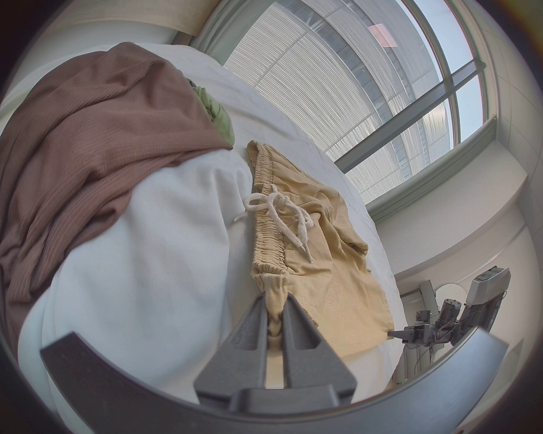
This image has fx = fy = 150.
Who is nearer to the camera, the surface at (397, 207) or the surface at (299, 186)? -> surface at (299, 186)
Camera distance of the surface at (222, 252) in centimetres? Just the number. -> 11.5
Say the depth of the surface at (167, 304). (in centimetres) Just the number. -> 6.5
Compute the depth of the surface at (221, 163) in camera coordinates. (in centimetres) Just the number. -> 14.0
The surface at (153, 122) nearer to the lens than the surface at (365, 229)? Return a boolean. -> True
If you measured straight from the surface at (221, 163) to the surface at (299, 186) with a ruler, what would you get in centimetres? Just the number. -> 14.8
